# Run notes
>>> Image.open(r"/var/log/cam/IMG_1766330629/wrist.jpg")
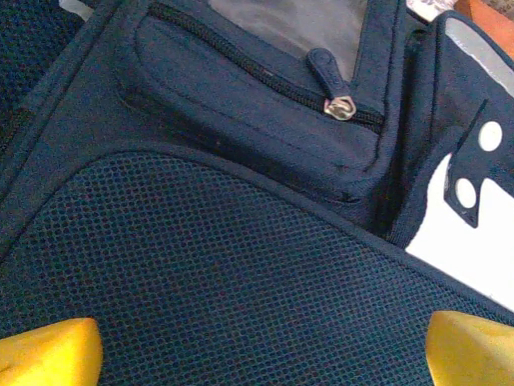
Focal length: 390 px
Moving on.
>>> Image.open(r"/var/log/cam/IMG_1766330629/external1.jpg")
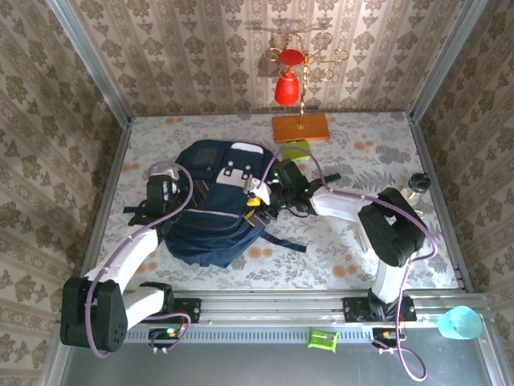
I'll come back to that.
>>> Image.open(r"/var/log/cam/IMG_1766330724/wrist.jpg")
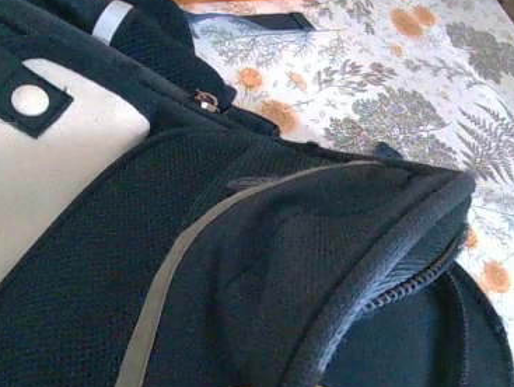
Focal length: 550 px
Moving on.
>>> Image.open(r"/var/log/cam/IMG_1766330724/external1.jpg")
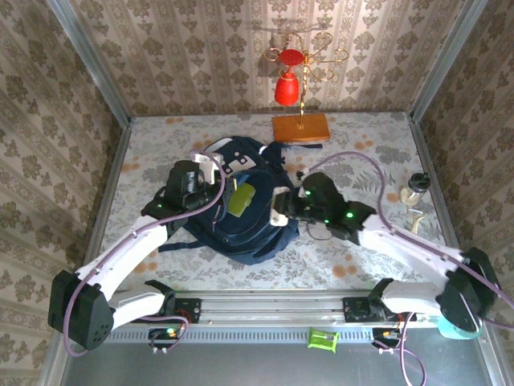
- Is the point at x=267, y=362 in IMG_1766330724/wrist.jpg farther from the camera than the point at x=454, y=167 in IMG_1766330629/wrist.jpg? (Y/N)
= N.
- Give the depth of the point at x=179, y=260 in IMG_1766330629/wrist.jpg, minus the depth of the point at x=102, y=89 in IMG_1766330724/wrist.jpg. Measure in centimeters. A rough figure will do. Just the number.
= -12
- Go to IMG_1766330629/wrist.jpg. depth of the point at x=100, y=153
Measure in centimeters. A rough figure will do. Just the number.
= 12
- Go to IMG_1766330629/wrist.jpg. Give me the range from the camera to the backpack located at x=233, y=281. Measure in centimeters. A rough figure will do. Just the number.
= 12
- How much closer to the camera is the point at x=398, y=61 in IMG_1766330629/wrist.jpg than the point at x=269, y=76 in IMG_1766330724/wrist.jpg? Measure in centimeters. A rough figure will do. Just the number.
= 24
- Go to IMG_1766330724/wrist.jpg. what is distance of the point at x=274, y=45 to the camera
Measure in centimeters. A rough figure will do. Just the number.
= 46
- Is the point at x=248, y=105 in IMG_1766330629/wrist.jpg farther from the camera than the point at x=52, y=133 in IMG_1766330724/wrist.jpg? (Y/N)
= N.
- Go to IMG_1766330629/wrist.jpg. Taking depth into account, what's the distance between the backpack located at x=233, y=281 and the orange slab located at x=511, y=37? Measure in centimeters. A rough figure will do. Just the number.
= 49
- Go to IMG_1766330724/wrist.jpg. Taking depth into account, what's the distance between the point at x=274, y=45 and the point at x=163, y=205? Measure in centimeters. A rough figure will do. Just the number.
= 29
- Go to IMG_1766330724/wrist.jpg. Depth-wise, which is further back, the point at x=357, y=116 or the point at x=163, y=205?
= point at x=357, y=116
